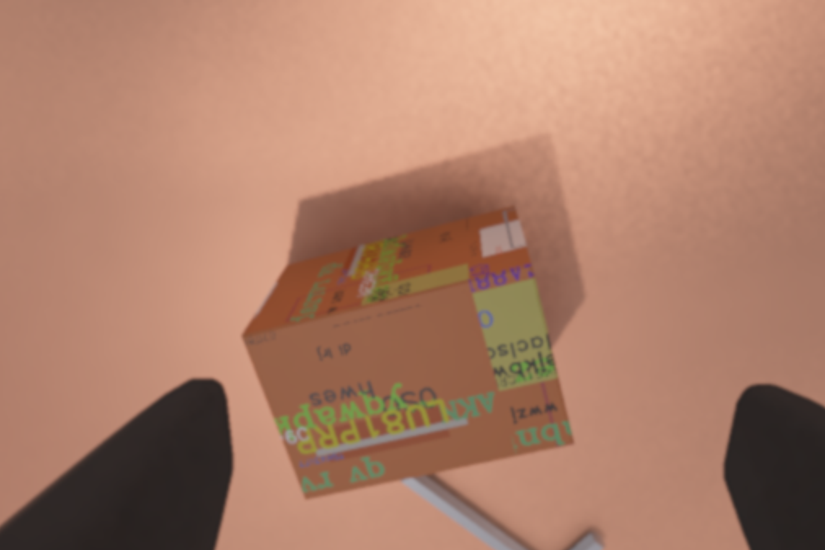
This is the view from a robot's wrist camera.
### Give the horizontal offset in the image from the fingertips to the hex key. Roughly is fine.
3 centimetres right

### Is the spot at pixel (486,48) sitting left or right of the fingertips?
right

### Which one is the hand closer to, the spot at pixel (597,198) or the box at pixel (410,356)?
the box

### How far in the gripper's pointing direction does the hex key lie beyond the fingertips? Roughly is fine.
16 centimetres

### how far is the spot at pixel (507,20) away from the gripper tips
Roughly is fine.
18 centimetres

